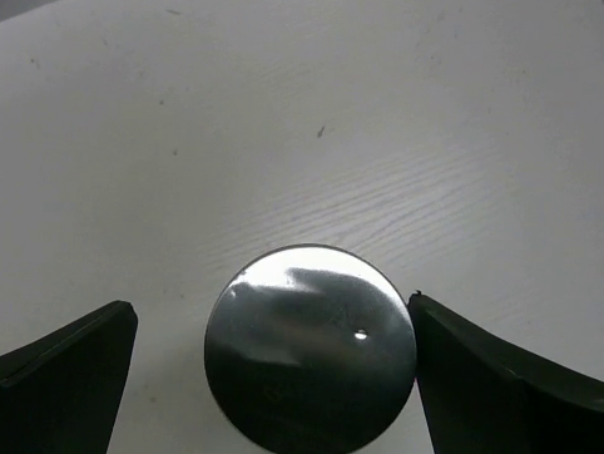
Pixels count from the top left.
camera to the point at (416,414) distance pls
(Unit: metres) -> Looks like 0.27 metres.
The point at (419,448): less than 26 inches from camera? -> yes
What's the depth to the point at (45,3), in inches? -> That's 12 inches.
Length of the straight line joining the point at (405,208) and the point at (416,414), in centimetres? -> Somewhere around 12 centimetres.
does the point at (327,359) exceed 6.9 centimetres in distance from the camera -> yes
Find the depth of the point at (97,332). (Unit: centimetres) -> 12 centimetres, roughly.
